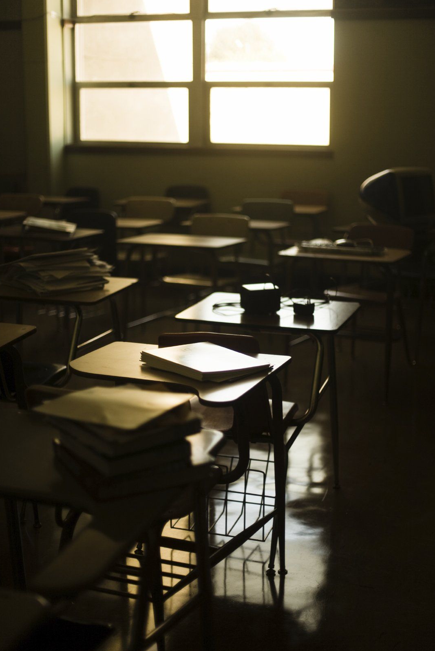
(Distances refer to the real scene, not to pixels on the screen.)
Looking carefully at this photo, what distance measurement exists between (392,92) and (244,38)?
5.04 ft

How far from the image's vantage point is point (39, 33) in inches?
285

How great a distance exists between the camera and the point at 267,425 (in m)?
2.04

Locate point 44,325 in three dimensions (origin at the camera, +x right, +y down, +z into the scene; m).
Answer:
(-1.25, 0.00, 5.24)

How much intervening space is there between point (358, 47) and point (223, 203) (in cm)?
191

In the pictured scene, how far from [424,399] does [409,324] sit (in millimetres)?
1804

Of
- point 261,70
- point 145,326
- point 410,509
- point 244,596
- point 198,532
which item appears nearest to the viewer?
point 198,532

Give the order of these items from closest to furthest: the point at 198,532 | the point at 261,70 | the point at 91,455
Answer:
the point at 91,455 → the point at 198,532 → the point at 261,70

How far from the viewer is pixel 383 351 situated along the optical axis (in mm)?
4630

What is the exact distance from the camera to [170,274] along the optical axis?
7371 millimetres

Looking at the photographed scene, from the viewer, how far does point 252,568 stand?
7.12ft

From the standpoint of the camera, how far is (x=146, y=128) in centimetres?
751

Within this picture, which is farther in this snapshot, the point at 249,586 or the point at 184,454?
the point at 249,586

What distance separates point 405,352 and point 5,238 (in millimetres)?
2671

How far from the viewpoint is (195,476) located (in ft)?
3.78

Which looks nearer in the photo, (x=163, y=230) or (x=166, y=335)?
(x=166, y=335)

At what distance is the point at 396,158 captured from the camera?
22.0 feet

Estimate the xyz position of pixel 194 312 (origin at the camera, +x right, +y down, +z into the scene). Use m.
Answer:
(-0.08, -0.05, 2.63)

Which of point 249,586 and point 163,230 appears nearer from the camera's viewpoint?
point 249,586

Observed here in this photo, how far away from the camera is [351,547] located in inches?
89.1

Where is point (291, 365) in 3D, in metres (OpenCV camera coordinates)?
(0.44, 0.24, 4.31)

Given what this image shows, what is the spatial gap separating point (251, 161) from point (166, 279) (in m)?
2.88

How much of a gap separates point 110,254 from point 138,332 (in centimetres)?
59
